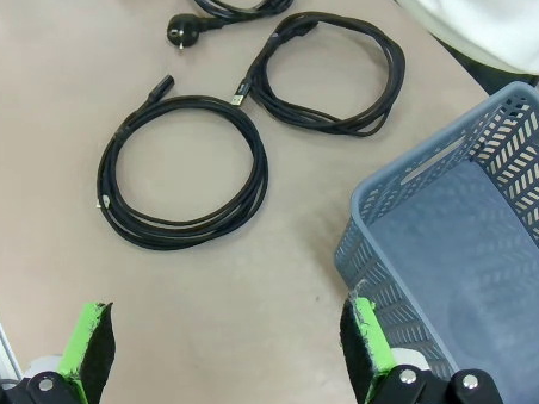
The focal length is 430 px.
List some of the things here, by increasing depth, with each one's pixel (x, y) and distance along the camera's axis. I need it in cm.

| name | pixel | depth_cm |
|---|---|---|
| coiled black cable | [146, 231] | 39.3 |
| coiled black cable | [371, 120] | 43.1 |

